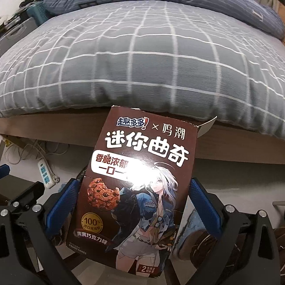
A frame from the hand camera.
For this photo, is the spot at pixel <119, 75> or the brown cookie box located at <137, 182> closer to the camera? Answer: brown cookie box located at <137, 182>
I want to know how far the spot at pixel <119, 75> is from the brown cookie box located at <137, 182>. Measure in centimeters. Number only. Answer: 10.9
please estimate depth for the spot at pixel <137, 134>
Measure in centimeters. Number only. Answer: 12.4
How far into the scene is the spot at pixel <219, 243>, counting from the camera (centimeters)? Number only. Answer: 4.2
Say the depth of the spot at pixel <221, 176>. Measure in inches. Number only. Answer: 21.3
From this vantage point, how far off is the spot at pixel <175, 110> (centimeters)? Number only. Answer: 14.8
